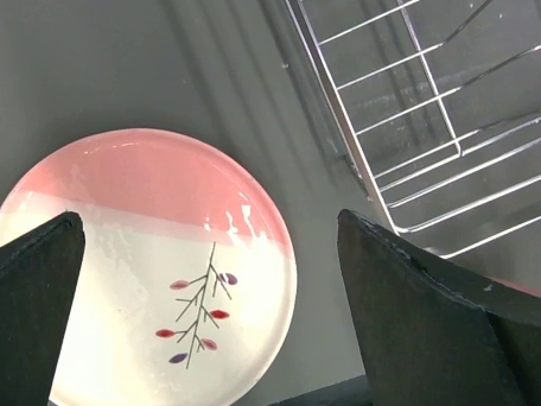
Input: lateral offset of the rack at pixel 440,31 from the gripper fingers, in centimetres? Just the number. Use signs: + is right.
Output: 15.3
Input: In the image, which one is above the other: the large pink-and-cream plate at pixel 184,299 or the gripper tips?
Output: the gripper tips
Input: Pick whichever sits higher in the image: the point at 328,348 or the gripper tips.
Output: the gripper tips
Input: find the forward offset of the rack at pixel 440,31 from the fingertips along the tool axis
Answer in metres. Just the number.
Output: 0.183
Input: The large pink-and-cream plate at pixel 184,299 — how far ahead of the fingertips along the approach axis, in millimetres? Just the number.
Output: 51
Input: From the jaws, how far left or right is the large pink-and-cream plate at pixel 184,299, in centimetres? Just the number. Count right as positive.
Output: -1.6
